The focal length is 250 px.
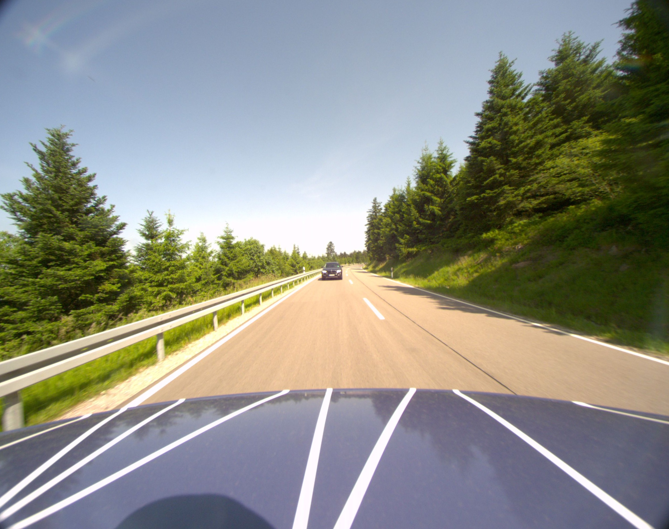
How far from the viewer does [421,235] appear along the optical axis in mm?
29541

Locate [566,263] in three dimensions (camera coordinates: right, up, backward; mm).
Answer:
(8806, 44, -9487)

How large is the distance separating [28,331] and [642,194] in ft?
65.8

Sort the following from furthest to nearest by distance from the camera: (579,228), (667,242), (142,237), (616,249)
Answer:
(142,237)
(579,228)
(616,249)
(667,242)

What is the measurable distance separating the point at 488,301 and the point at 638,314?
5201mm

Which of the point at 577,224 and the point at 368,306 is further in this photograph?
the point at 577,224

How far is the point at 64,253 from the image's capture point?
9.36 meters

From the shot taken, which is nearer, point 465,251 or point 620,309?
point 620,309

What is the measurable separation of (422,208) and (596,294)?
25.2m

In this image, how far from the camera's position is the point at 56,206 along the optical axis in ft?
33.7

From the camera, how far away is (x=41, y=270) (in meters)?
9.83

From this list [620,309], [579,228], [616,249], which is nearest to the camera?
[620,309]

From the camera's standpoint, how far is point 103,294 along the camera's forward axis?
34.8ft

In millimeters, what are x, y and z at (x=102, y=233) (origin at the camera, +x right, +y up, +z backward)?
(-10886, 1447, -11367)

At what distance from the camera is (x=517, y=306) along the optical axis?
31.2 feet

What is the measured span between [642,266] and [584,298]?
1621 mm

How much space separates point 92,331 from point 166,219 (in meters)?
9.41

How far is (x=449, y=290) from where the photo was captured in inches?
526

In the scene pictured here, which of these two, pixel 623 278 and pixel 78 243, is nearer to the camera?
pixel 623 278

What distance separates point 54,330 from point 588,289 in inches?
687

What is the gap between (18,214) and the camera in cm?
903

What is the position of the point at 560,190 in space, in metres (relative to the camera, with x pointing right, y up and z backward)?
(14.21, 4.61, -15.76)

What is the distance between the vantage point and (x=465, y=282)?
47.4 ft
